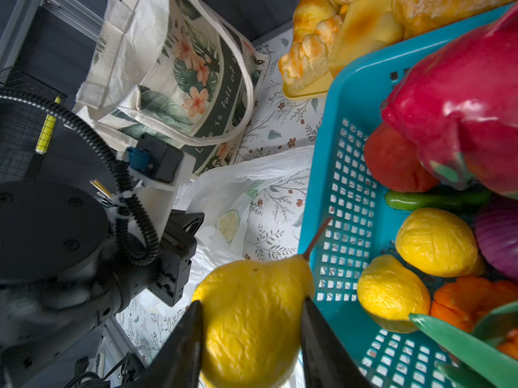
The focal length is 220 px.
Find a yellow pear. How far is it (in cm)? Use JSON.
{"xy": [250, 295], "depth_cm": 8.7}
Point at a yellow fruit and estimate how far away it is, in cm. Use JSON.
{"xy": [436, 241], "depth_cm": 17.4}
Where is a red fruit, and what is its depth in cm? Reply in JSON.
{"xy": [393, 163], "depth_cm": 19.5}
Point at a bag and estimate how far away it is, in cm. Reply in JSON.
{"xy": [175, 65], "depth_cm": 25.6}
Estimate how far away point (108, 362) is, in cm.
59.0
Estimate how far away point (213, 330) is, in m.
0.08
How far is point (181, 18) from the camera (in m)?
0.27
